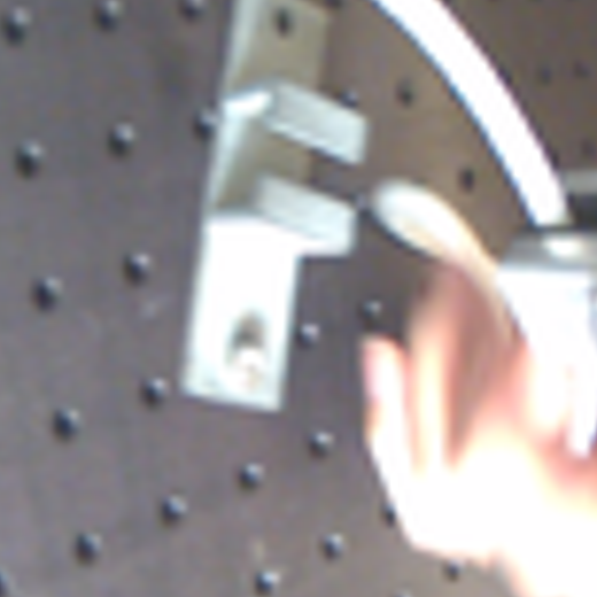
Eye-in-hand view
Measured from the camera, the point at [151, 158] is 205 millimeters away.
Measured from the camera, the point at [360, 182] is 244 millimeters away.
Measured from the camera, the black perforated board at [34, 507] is 188 millimeters away.
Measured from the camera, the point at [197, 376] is 211 millimeters away.
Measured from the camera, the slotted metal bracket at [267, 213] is 193 millimeters away.
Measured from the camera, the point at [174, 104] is 209 millimeters away.
